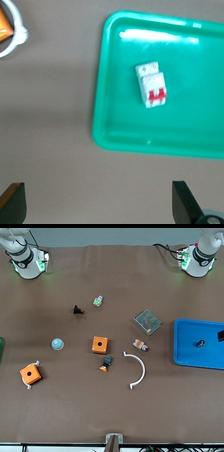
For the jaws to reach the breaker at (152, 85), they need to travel 0.077 metres to the right, 0.045 metres up and 0.272 metres forward.
